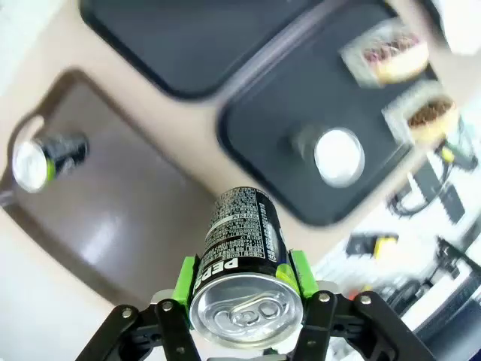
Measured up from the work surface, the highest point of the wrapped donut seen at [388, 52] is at 97 millimeters.
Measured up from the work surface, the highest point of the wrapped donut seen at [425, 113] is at 92 millimeters.
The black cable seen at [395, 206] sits 590 millimeters from the camera.
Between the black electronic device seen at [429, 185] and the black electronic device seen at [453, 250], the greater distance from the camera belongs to the black electronic device seen at [429, 185].
